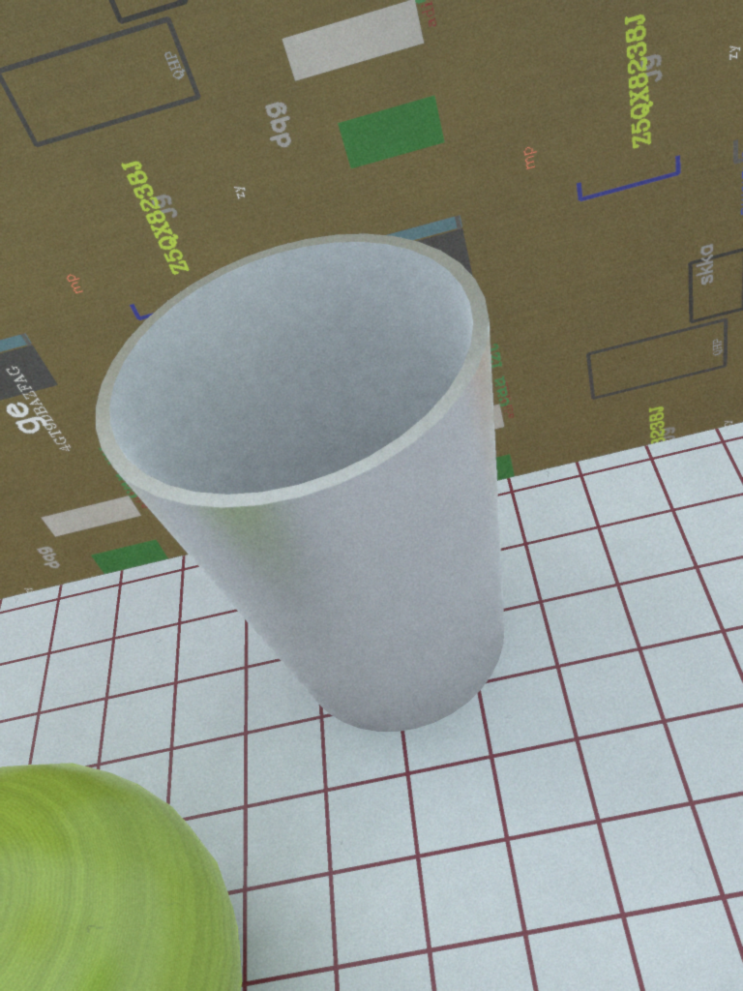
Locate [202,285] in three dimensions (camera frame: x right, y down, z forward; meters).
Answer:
(-0.038, -0.047, 0.218)

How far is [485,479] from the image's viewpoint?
198mm

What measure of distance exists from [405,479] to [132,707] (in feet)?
0.448

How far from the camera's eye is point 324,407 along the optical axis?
0.245 m

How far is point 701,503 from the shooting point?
0.269 metres

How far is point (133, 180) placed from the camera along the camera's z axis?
1.874 feet

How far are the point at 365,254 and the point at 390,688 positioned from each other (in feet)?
0.322

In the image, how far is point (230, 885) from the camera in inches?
8.99

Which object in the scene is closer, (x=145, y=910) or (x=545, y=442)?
(x=145, y=910)

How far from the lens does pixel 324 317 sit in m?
0.229

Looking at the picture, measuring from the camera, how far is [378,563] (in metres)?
0.186

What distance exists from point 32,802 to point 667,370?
619 mm

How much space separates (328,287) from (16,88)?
0.394 m

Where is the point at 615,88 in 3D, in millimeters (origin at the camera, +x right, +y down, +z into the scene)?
(139, -232, 557)

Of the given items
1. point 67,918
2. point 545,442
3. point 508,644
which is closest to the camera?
point 67,918

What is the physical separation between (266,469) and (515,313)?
44.9 cm

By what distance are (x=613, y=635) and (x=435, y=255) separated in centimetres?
10.8

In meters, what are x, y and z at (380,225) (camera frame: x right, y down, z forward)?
(0.006, -0.167, 0.606)

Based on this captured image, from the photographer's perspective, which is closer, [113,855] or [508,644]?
[113,855]

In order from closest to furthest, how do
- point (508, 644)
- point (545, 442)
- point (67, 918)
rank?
point (67, 918)
point (508, 644)
point (545, 442)

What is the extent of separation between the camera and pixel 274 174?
576 millimetres

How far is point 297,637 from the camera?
0.208 m
